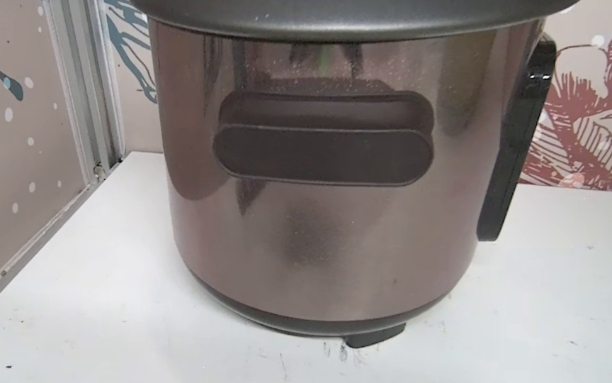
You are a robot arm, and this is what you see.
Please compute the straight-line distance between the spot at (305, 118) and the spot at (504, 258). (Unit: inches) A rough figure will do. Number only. 9
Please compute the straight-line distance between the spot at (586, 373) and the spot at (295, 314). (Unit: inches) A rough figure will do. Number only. 6
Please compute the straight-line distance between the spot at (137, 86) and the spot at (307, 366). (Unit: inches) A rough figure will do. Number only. 14
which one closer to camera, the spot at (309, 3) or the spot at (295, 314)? spot at (309, 3)
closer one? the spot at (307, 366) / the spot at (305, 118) spot at (305, 118)
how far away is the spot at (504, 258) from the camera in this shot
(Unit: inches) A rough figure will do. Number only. 14
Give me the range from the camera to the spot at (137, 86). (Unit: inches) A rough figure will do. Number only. 20
